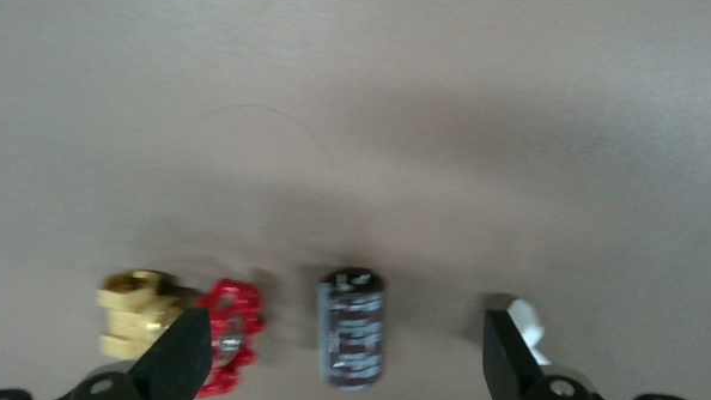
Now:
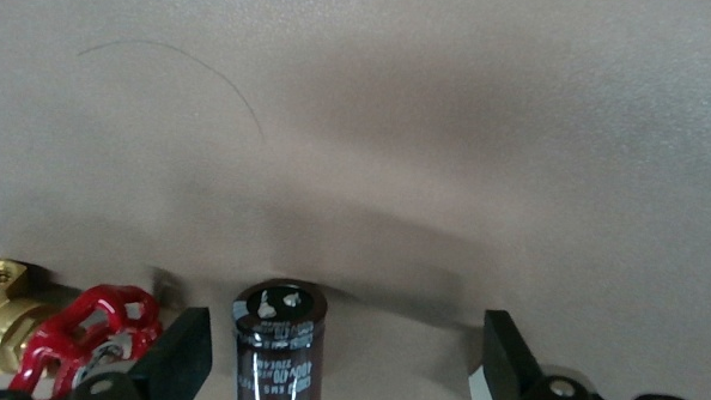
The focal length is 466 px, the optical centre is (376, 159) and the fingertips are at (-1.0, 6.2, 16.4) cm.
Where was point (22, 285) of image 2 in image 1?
[159, 287]
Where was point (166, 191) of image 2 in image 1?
[262, 209]
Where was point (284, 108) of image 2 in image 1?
[346, 142]
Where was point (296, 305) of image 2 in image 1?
[364, 282]
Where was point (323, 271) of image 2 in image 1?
[378, 258]
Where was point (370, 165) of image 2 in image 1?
[409, 179]
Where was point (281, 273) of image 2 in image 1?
[347, 263]
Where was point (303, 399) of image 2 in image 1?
[375, 349]
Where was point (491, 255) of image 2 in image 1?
[502, 239]
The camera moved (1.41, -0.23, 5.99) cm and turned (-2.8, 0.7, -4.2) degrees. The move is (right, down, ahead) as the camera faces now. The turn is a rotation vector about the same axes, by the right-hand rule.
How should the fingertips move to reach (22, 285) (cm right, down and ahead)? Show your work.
Same point in image 1: (159, 287)
Lens distortion: small
Without the rotation = (159, 287) rotated by (2.8, -0.7, 4.2) degrees = (147, 247)
Disparity in x = 147 - 22 = 125 px
Pixels from centre = 147 - 376 = -229 px
Depth = (focal length · move right - pixels from centre · move ahead) / disparity = (466 · 1.41 - (-229) · 5.99) / 125 = (657.06 - (-1371.71)) / 125 = 2028.77 / 125 = 16.2 cm
Right of the camera ≈ -12.5 cm
Down from the camera ≈ 4.4 cm
From the fingertips = (right, down, depth) - fingertips = (-12.5, 4.4, 16.2) - (-1.0, 6.2, 16.4) = (-11.5, -1.8, -0.2) cm
Between the fingers? no
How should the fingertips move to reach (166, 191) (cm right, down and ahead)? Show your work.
Same point in image 1: (262, 209)
Lens distortion: small
Without the rotation = (262, 209) rotated by (2.8, -0.7, 4.2) degrees = (254, 178)
Disparity in x = 254 - 166 = 88 px
Pixels from centre = 254 - 376 = -122 px
Depth = (focal length · move right - pixels from centre · move ahead) / disparity = (466 · 1.41 - (-122) · 5.99) / 88 = (657.06 - (-730.78)) / 88 = 1387.84 / 88 = 15.8 cm
Right of the camera = (x - centre x) · depth / focal length = (166 - 376) · 15.8 / 466 = -7.1 cm
Down from the camera = (y - centre y) · depth / focal length = (191 - 159) · 15.8 / 466 = 1.1 cm
From the fingertips = (right, down, depth) - fingertips = (-7.1, 1.1, 15.8) - (-1.0, 6.2, 16.4) = (-6.1, -5.1, -0.6) cm
Between the fingers? no
